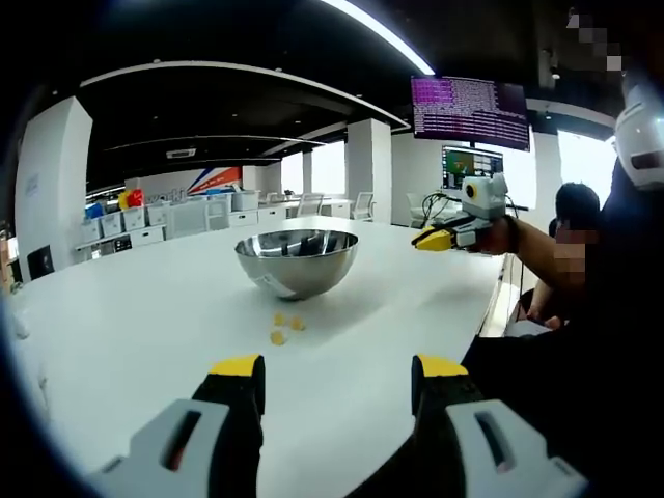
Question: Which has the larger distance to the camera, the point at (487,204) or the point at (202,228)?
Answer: The point at (202,228).

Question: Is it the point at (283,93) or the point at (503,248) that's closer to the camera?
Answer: The point at (503,248).

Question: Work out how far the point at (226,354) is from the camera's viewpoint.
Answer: 0.207 m.

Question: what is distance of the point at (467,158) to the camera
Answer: 0.856 m.

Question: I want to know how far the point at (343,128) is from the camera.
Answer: 4.789 m.

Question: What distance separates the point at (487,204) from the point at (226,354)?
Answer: 0.423 m.

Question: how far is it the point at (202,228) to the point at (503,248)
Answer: 1.580 m.

